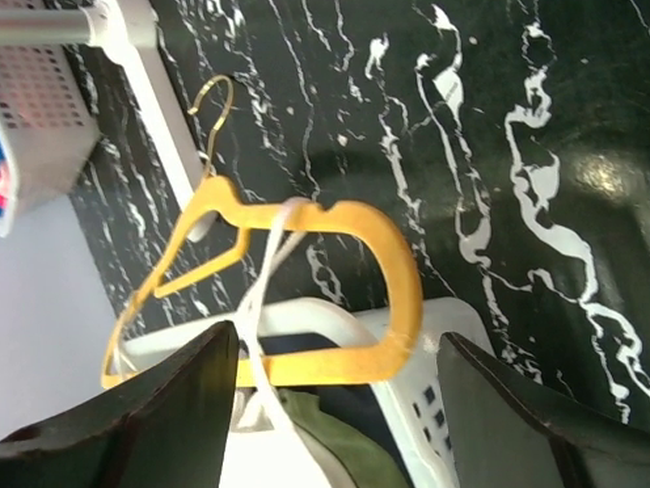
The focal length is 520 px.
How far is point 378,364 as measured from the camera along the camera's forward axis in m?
0.155

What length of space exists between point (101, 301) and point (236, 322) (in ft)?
2.187

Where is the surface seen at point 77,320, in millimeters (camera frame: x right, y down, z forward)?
(-380, 119, 791)

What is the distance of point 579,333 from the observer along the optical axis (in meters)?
0.223

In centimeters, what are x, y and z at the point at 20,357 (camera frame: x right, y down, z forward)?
(-44.3, 16.5, 74.3)

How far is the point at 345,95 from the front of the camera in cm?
29.2

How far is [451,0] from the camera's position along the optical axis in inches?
8.99

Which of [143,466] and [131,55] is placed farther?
[131,55]

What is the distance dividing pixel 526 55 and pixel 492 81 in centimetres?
1.8

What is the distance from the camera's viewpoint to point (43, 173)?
0.569 meters

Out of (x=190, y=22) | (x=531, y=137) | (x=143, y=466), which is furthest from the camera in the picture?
(x=190, y=22)

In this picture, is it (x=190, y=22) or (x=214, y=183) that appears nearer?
(x=214, y=183)

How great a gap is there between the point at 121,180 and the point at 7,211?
147mm

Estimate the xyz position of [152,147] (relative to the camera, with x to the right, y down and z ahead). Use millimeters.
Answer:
(-165, -92, 503)

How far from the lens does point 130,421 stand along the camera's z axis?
0.082 m

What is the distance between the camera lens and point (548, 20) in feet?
0.655

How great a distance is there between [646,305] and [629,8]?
0.110m

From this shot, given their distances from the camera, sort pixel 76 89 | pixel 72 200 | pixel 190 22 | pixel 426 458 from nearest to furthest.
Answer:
pixel 426 458 < pixel 190 22 < pixel 76 89 < pixel 72 200

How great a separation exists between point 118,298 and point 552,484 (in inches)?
29.39

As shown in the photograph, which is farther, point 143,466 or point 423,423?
point 423,423

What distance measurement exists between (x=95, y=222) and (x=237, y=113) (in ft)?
1.402

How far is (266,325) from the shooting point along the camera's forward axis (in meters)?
0.208

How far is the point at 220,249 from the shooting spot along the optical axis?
0.459 m
